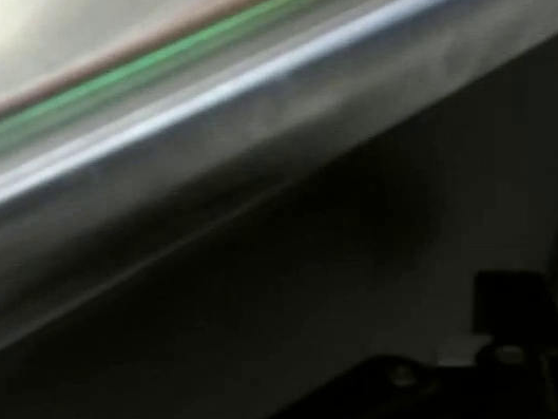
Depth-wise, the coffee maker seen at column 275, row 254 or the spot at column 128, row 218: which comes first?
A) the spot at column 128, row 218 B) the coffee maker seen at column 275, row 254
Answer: A)
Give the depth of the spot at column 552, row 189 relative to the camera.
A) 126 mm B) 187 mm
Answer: B)
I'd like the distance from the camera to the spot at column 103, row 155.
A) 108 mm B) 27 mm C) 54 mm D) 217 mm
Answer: A)
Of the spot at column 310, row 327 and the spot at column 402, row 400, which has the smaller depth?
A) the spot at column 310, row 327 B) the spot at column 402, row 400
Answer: B)
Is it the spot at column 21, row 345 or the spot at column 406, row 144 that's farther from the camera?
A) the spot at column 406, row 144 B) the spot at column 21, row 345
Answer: A)
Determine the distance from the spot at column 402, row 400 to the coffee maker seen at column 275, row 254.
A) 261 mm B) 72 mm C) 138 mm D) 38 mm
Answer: D)
